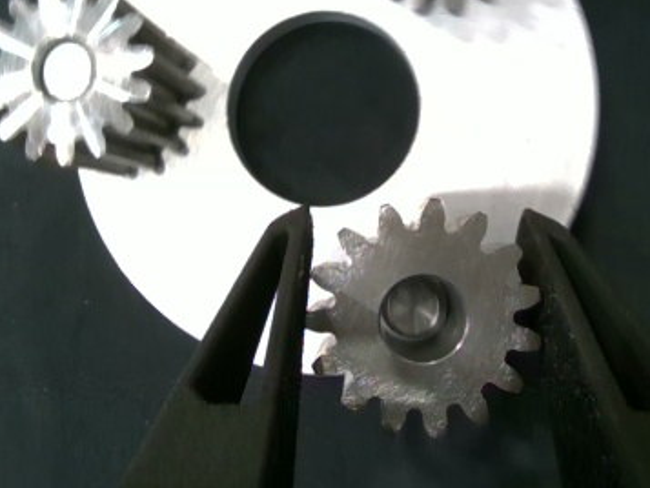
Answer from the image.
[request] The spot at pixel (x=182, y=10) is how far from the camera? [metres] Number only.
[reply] 0.163
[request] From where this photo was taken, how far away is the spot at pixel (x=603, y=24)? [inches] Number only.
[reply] 6.0
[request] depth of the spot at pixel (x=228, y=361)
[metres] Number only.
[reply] 0.088
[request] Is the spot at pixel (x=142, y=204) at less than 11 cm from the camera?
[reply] no
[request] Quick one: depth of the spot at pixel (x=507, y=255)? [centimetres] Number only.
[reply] 10.5
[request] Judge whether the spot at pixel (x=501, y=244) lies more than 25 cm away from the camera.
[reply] no
